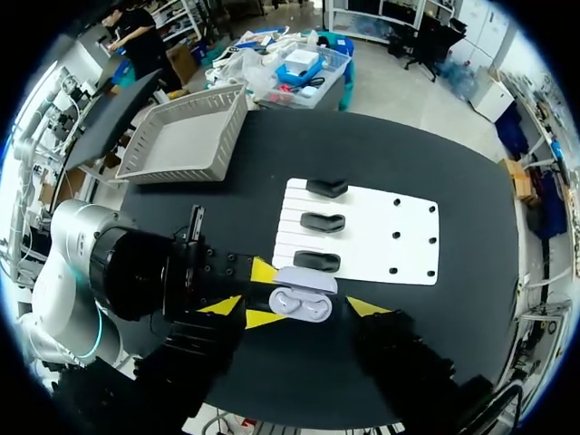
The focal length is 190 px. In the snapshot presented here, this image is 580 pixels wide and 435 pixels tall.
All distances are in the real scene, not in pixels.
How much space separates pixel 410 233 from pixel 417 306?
0.445 ft

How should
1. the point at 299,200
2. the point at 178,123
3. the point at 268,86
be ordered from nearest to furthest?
the point at 299,200, the point at 178,123, the point at 268,86

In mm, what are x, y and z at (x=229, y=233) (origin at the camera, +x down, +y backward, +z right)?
(11, -338, -118)

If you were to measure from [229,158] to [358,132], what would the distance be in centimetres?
28.2

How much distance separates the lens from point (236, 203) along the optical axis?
0.35 meters

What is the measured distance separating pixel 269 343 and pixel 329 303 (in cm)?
21.8

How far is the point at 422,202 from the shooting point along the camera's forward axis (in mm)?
303

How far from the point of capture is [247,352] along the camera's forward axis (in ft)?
0.93

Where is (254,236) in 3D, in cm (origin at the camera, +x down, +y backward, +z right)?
(1.5, -33.2, -7.0)

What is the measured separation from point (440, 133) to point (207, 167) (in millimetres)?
1881

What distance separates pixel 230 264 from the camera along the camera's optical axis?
151mm

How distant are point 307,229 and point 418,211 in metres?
0.21

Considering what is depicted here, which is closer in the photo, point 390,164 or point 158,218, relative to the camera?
point 390,164

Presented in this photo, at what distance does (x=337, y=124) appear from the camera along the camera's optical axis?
372 millimetres

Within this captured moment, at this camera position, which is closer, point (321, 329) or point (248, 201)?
point (321, 329)

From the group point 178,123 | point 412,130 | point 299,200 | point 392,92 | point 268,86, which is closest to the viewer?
point 299,200

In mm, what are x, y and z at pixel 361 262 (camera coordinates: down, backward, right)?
(57, -295, 110)

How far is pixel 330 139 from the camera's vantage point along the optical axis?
0.36 meters

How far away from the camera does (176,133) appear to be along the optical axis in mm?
428

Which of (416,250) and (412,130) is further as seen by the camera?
(412,130)

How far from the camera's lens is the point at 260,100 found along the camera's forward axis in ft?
1.95

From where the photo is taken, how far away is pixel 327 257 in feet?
0.91

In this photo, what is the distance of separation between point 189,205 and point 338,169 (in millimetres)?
313
